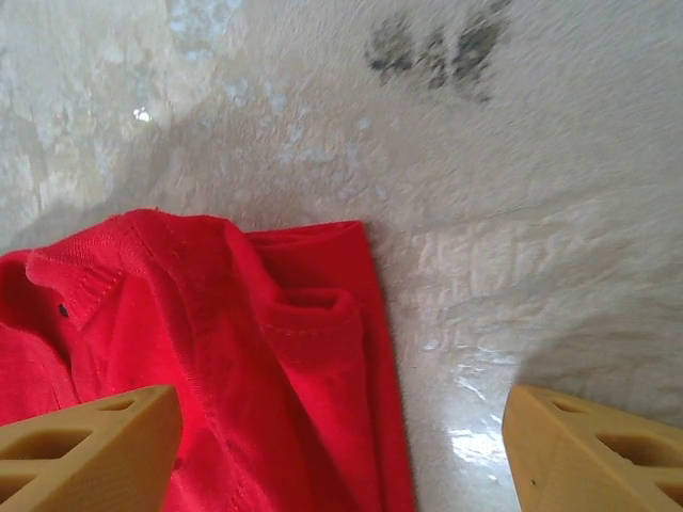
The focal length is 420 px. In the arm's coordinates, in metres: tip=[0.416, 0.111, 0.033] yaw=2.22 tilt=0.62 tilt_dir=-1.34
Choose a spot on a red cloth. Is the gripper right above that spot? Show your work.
Red cloth: at (261, 324)
Spot straight below the gripper: (357, 391)
Offset right in the image: about -0.020 m
Offset up in the image: about 0.015 m
Image right, in the arm's axes = (cos(yaw), sin(yaw)) = (cos(2.22), sin(2.22)) = (-0.605, 0.797)
Image up, in the arm's axes = (-sin(yaw), cos(yaw)) = (-0.797, -0.605)
Move = offset right * image right + offset up * image up = -0.020 * (-0.605, 0.797) + 0.015 * (-0.797, -0.605) = (0.000, -0.025) m
New position = tip + move = (0.416, 0.111) + (0.000, -0.025) = (0.416, 0.086) m
Distance to move = sqrt(0.000^2 + (-0.025)^2) = 0.025 m
Lined up (within 0.02 m)? 0.025 >= 0.02, so no
